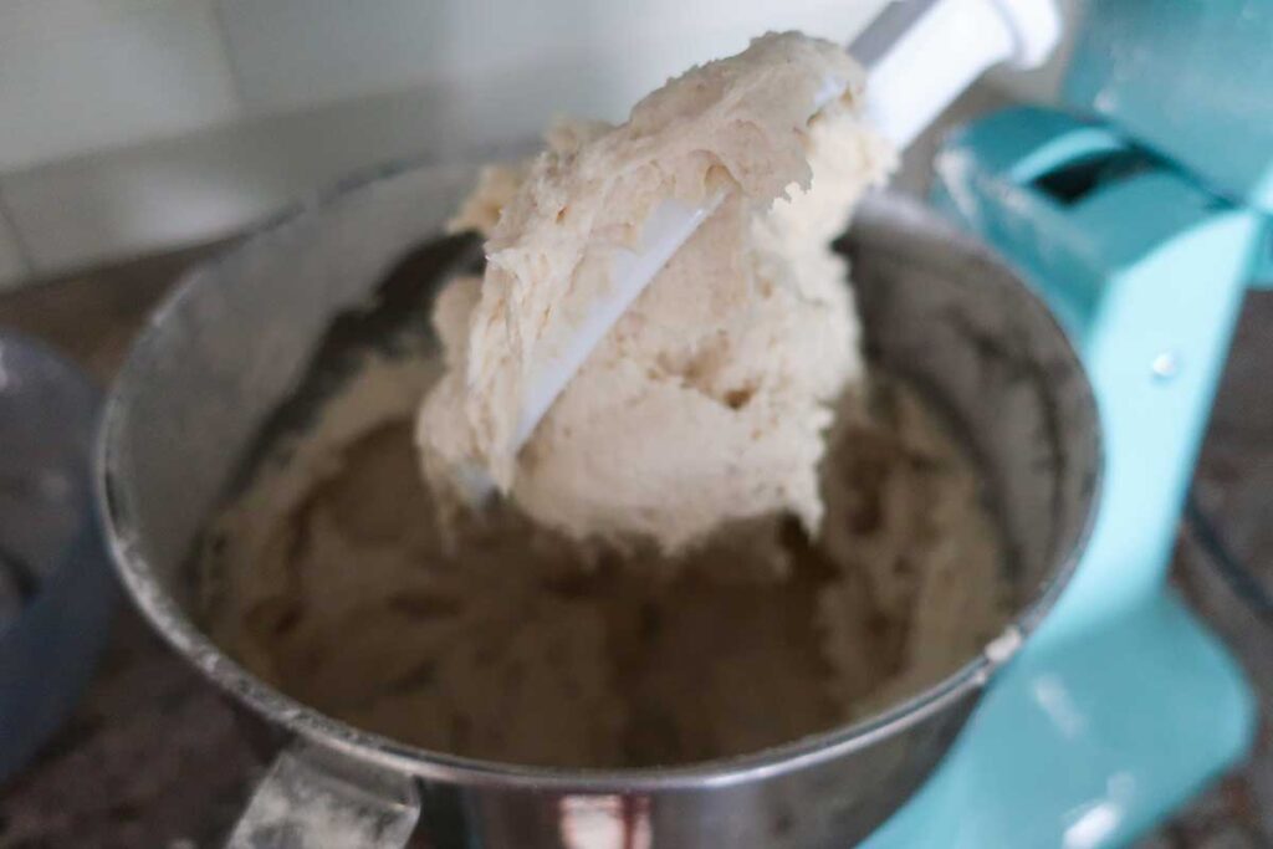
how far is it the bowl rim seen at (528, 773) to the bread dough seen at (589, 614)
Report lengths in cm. It comes to 13.8 cm.
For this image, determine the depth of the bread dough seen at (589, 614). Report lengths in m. It's 0.446 m away.
